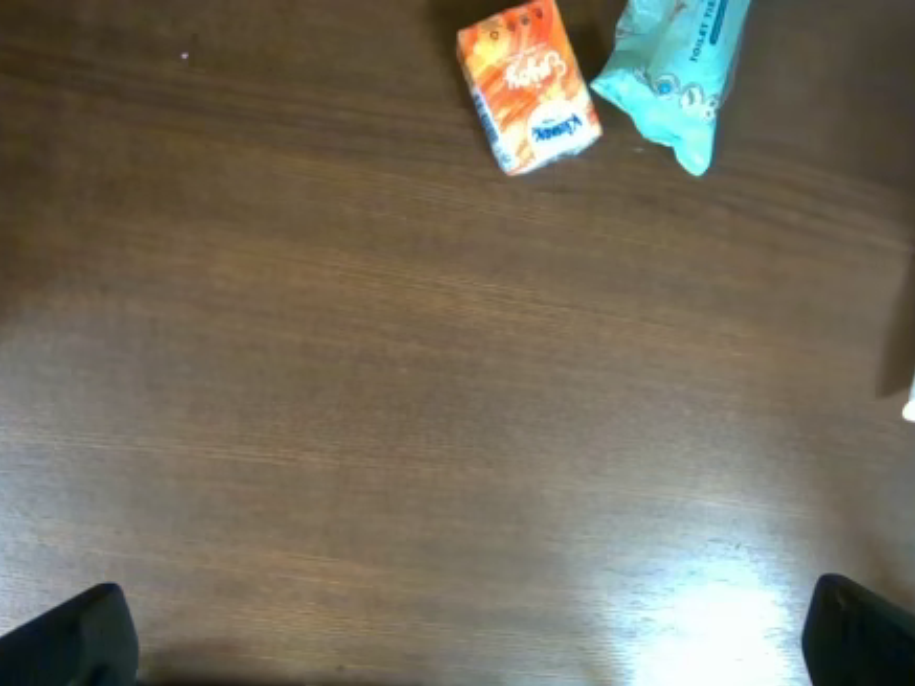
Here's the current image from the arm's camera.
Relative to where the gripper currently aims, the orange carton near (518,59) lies 0.02 meters to the right and 0.07 meters up.
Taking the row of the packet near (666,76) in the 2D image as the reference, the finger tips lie below it.
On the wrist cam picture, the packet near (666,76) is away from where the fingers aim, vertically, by 0.06 meters up.
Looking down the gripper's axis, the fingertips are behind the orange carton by 0.31 meters.
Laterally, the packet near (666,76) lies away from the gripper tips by 0.10 meters to the right.
